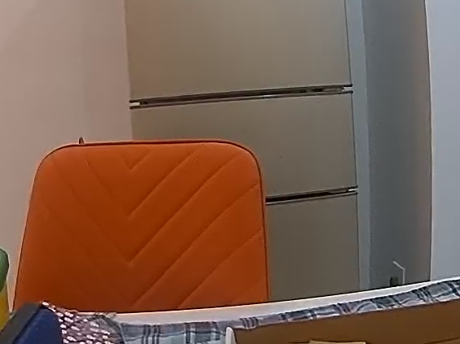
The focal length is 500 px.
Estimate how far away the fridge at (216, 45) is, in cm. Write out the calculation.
True span ≈ 51.4 cm
Edge pixels: (128, 50), (347, 38)
Apparent span = √((347 − 128)² + (50 − 38)²) = 219 px
Distance from the camera = focal length × true span ÷ apparent span = 500 × 51.4 ÷ 219 = 117.4 cm
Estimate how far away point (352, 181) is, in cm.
121.0
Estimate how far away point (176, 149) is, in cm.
62.6
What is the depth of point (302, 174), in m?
1.183
